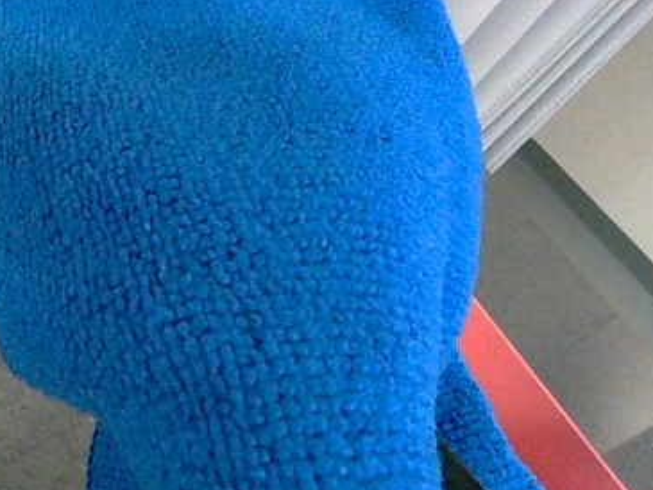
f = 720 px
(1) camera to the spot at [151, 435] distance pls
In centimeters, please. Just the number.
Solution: 7.0
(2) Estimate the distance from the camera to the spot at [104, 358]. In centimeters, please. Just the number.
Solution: 7.5
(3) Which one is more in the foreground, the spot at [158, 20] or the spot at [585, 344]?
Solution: spot at [158, 20]
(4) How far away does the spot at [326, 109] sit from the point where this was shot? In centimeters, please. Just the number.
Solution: 9.6
